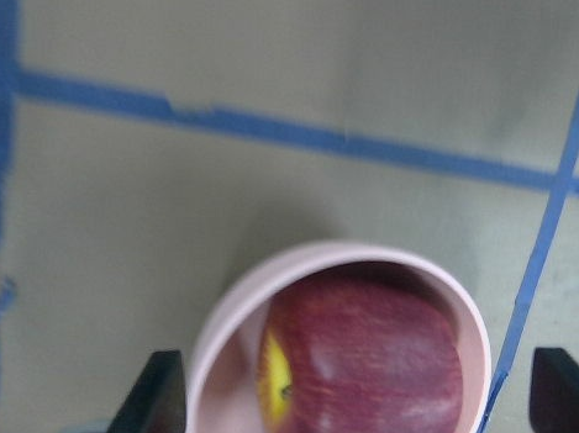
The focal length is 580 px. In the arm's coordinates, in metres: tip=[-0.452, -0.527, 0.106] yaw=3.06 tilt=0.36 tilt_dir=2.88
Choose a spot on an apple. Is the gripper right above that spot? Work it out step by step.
Apple: pixel (359, 378)
Where the gripper would land: (287, 284)
Gap right in the picture ≈ 0.015 m
Gap up in the picture ≈ -0.024 m
Picture right, in the arm's axes = (cos(yaw), sin(yaw)) = (cos(3.06), sin(3.06)) = (-0.997, 0.082)
Picture up, in the arm's axes = (-sin(yaw), cos(yaw)) = (-0.082, -0.997)
Move = gap right × picture right + gap up × picture up = 0.015 × (-0.997, 0.082) + (-0.024) × (-0.082, -0.997) = (-0.013, 0.025) m
New position = tip + move = (-0.452, -0.527) + (-0.013, 0.025) = (-0.465, -0.502) m
Distance to move = √((-0.013)² + 0.025²) = 0.028 m
Lined up (within 0.02 m)? 0.028 ≥ 0.02, so no
